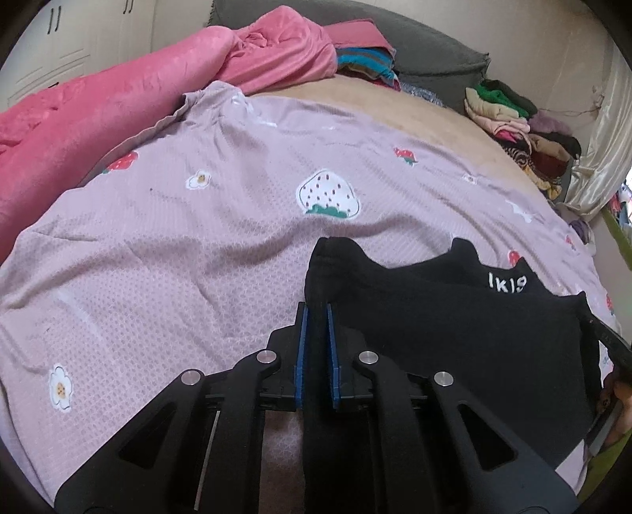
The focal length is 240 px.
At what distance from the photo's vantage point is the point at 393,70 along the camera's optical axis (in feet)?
4.28

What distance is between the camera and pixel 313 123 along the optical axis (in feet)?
1.25

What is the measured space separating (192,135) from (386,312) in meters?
0.36

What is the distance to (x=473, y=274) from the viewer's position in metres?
0.19

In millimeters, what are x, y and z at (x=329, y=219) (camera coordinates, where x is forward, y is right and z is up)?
(199, 12, 26)

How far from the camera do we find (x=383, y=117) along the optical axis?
60.7 cm

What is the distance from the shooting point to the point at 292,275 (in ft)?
0.55

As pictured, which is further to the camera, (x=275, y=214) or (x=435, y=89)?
(x=435, y=89)

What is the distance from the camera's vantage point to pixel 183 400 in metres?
0.05

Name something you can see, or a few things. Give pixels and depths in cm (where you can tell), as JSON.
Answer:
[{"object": "pink blanket", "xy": [119, 99]}, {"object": "lilac bedspread", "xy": [198, 245], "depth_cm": 14.4}, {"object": "small black garment", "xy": [454, 328], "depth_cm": 14.1}]

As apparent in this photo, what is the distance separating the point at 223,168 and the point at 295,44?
0.78 metres

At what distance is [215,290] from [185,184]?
0.15 m

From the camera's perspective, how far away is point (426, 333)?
0.14 meters

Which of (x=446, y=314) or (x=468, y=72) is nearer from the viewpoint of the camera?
(x=446, y=314)

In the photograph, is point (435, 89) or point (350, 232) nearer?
point (350, 232)

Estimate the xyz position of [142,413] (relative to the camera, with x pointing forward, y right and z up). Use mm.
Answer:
(44, -49, -46)

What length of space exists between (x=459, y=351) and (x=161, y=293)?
203 millimetres

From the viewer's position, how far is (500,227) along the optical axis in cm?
30.2
